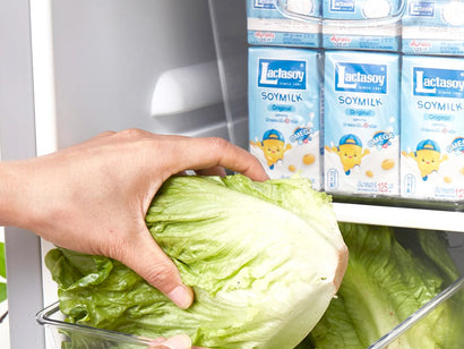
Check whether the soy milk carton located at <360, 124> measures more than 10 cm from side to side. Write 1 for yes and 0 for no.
0
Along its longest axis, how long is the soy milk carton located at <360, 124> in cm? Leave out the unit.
9.0
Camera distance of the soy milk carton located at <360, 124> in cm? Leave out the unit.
109.2
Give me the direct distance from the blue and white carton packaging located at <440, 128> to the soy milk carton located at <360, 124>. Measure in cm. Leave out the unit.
5.3
